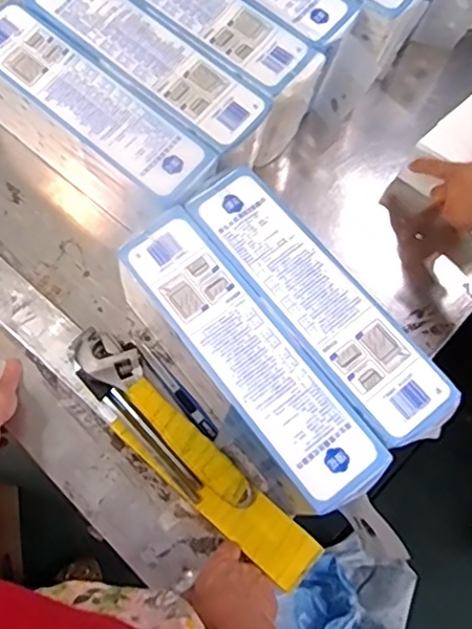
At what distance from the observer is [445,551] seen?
59.77 inches

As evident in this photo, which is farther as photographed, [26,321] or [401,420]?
[26,321]

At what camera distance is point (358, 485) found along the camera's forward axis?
0.587m

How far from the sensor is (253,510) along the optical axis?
0.707 m

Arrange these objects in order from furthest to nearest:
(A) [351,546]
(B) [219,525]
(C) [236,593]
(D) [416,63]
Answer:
(A) [351,546] → (D) [416,63] → (B) [219,525] → (C) [236,593]

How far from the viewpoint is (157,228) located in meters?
0.648

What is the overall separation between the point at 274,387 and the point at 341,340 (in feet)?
0.265

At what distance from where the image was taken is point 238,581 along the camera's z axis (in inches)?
24.55

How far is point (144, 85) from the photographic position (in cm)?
69.5

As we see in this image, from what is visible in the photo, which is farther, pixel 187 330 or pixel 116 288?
pixel 116 288

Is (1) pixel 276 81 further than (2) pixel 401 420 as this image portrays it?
Yes

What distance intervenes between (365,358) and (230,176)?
0.769 feet

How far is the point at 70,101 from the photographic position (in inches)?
26.64

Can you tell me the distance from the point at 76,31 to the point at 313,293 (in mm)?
405

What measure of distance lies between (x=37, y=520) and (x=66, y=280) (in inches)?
31.50

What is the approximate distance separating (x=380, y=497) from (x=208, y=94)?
116.1cm

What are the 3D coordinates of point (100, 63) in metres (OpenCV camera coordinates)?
(-0.155, -0.286, 0.694)

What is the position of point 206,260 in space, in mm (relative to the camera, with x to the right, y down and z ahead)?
(-31, -55, 642)

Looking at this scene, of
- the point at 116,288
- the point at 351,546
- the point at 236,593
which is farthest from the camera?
the point at 351,546

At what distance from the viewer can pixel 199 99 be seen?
696 mm

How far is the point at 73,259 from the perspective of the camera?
78.6cm

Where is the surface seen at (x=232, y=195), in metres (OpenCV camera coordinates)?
(-0.005, -0.126, 0.665)

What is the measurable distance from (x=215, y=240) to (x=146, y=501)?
30.2 centimetres
